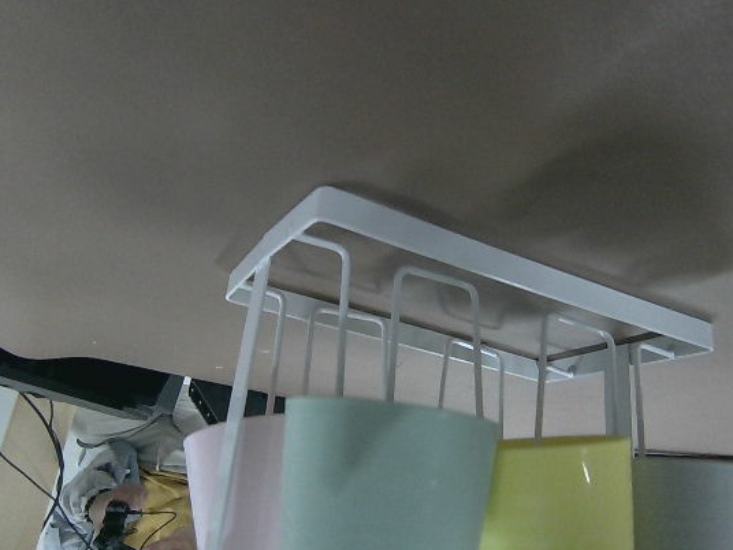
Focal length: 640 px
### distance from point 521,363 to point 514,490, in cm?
around 20.3 cm

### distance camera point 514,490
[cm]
around 22.9 cm

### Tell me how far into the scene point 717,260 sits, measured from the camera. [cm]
around 25.8 cm

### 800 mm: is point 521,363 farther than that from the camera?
no

